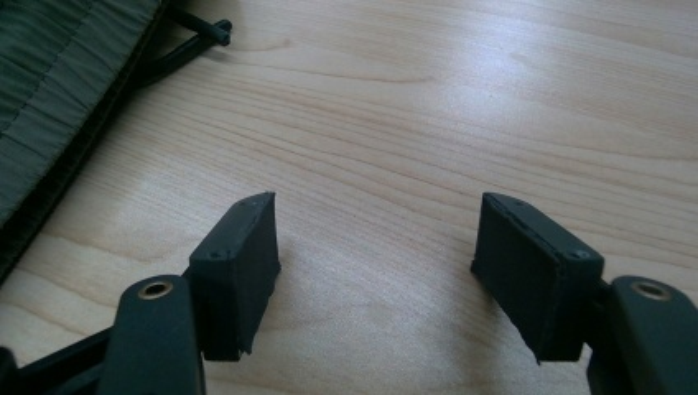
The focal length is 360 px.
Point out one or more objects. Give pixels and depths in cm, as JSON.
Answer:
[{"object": "dark drawstring", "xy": [193, 40], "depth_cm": 15.4}]

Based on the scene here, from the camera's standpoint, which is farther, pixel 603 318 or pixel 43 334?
pixel 43 334

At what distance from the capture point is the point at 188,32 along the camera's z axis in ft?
0.546

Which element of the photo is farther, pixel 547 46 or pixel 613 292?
pixel 547 46

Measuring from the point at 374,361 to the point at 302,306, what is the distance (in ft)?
0.082

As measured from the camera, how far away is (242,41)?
0.164 metres

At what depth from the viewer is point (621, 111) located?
0.467 ft

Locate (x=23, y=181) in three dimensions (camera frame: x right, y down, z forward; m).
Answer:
(-0.095, -0.004, 0.104)

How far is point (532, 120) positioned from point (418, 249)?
73 millimetres

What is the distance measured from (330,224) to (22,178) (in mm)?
91

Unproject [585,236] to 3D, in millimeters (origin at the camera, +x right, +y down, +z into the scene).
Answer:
(76, 13, 115)

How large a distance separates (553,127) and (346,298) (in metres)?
0.104

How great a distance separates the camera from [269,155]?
13.1 centimetres

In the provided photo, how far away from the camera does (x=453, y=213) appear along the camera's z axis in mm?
119

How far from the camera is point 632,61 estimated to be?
6.19 inches

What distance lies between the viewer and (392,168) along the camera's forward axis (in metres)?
0.128

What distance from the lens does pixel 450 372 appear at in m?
0.094

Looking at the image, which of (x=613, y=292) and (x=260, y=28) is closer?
(x=613, y=292)
